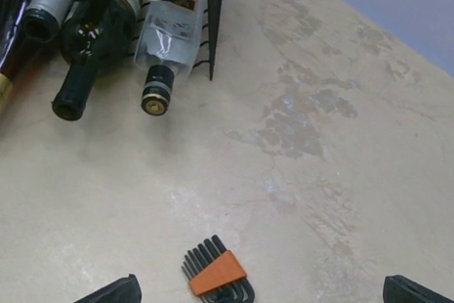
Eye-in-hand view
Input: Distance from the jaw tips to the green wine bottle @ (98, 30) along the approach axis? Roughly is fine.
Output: Along the gripper's pointing direction, the green wine bottle @ (98, 30) lies ahead of the fingertips by 15 inches.
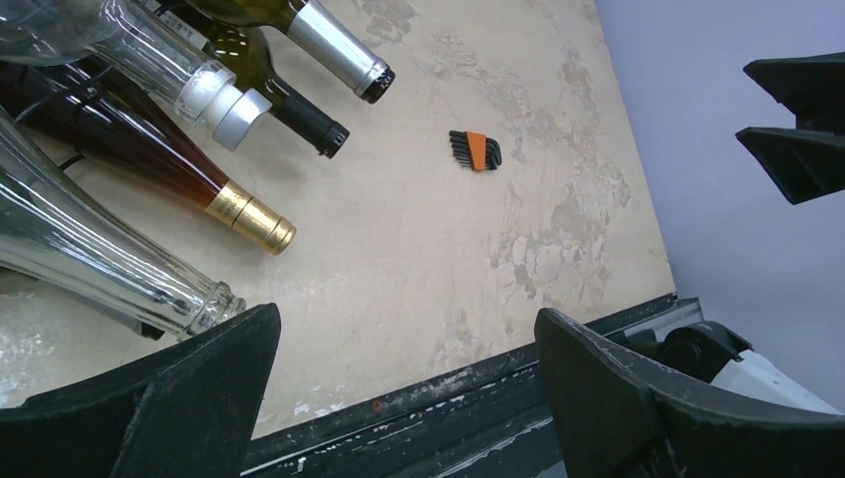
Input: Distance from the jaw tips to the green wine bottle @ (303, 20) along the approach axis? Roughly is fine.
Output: Along the gripper's pointing direction, the green wine bottle @ (303, 20) lies ahead of the fingertips by 8 inches.
